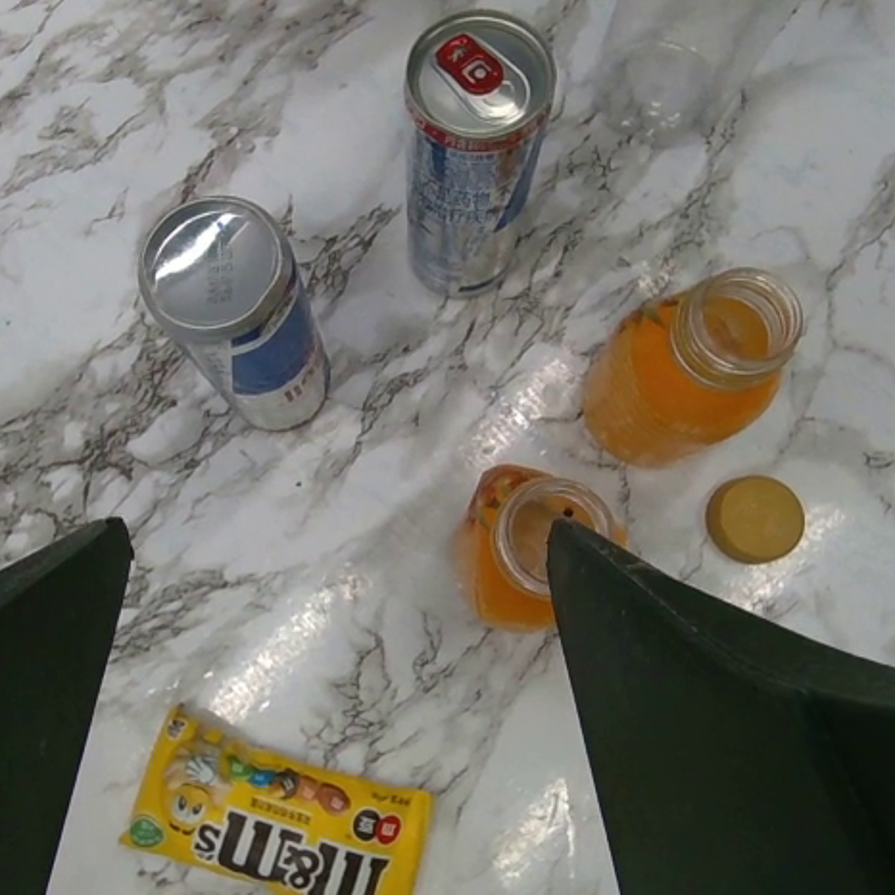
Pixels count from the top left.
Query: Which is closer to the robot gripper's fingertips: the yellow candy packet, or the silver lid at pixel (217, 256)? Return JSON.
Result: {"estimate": "silver lid"}
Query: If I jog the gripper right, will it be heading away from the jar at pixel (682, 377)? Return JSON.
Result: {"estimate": false}
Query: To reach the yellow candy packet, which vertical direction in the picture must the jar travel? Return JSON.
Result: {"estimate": "down"}
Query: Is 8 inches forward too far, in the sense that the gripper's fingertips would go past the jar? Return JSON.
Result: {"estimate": true}
